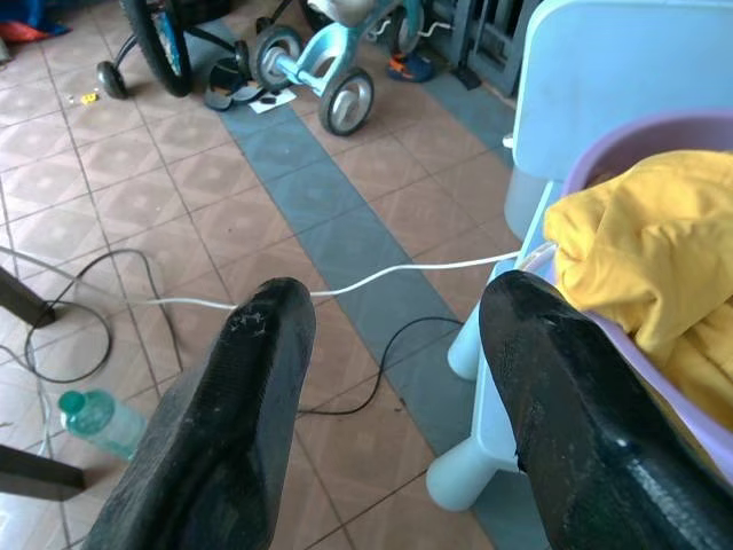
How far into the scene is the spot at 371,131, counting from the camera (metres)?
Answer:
1.230
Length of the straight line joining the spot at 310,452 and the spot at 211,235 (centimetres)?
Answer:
53.6
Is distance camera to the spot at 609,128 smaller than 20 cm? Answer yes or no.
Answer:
No
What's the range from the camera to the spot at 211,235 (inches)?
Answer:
41.7
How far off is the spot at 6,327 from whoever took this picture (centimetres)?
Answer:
93.9
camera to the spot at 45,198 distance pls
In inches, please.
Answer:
43.6
